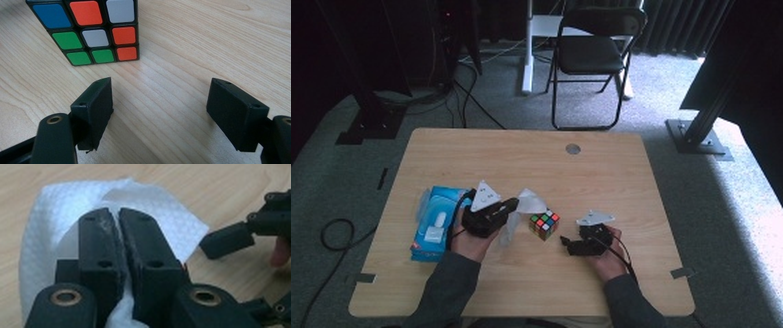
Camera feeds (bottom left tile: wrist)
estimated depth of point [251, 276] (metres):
0.328
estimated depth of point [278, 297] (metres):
0.318
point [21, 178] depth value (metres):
0.358
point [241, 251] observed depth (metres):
0.345
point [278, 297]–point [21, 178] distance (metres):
0.262
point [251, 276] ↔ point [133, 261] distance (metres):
0.257
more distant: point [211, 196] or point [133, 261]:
point [211, 196]
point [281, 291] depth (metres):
0.323
